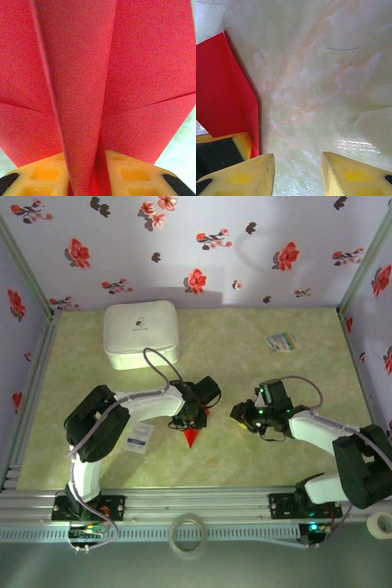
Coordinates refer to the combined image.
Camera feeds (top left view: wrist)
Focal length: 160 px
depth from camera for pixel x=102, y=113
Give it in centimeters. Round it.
8 cm
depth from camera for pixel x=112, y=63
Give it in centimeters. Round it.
8 cm
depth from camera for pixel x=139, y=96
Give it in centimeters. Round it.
8 cm
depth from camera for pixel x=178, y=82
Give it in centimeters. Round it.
9 cm
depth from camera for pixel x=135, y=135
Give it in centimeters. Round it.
9 cm
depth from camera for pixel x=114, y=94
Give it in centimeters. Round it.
8 cm
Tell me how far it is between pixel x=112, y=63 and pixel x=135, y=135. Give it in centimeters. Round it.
4 cm
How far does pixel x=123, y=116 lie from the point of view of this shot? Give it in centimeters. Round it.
9 cm
